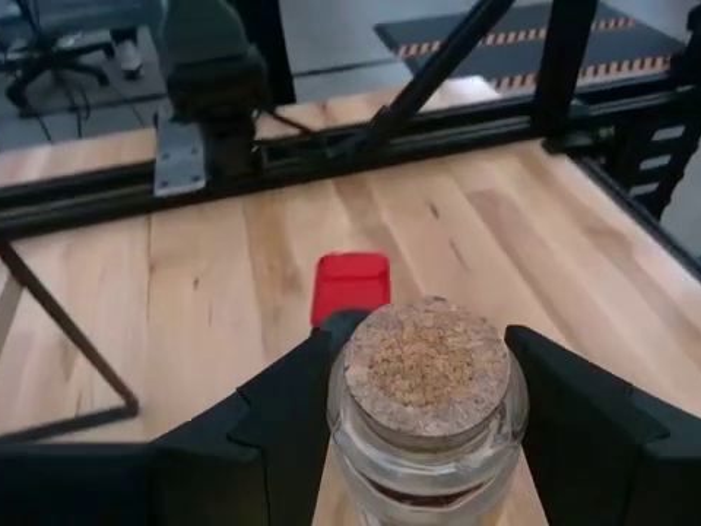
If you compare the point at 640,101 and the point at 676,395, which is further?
the point at 640,101

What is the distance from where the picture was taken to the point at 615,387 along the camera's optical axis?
71mm

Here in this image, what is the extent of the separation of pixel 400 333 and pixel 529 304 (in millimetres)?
321

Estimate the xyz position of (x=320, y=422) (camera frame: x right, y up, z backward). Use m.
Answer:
(-0.005, -0.029, -0.086)

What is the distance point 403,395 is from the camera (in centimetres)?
7.9

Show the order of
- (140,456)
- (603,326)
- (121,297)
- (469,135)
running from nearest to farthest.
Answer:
(140,456), (603,326), (121,297), (469,135)

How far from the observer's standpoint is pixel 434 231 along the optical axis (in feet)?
1.474

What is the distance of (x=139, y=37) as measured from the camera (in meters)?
2.879

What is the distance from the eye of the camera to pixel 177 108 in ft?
1.376

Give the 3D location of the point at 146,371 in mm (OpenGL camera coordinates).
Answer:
(-150, -81, -360)

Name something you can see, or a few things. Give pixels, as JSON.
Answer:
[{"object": "small glass jar", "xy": [425, 424]}]

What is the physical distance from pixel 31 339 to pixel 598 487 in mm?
435

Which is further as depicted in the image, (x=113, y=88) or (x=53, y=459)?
(x=113, y=88)

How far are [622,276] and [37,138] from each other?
2.399 m

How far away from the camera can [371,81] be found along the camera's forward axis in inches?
92.99

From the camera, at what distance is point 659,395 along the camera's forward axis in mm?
312

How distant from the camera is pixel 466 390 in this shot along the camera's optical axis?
0.078 metres

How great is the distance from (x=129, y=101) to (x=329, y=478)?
2459 millimetres
